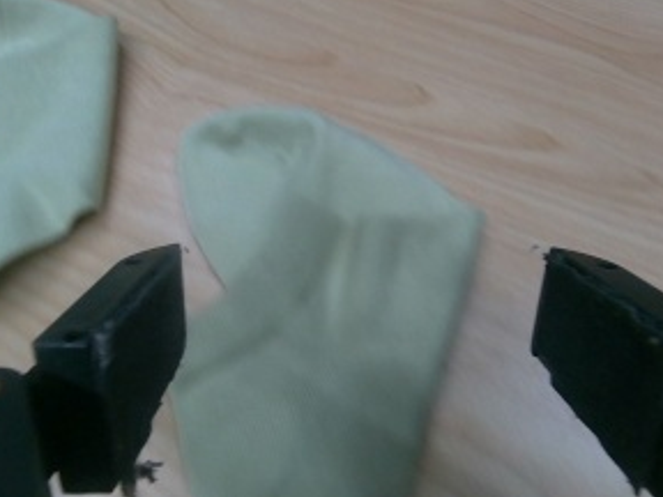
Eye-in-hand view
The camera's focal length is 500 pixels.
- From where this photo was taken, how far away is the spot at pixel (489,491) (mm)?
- 131 mm.
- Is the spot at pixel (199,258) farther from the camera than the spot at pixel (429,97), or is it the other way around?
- The spot at pixel (429,97).
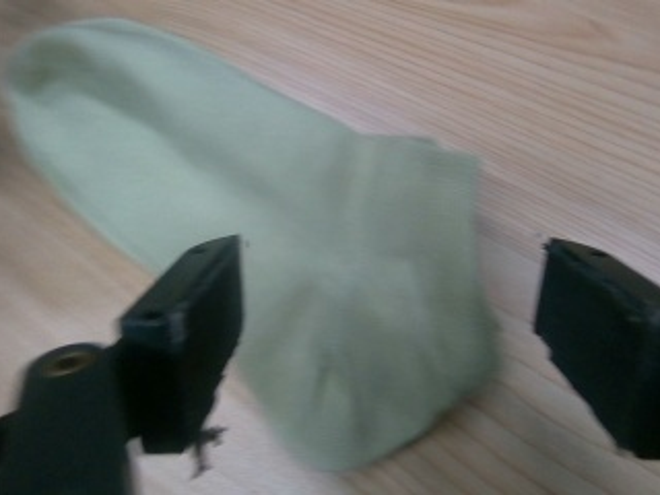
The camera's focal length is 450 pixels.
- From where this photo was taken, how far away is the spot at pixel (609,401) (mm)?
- 73 mm.
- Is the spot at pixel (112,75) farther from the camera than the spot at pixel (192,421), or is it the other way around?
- The spot at pixel (112,75).
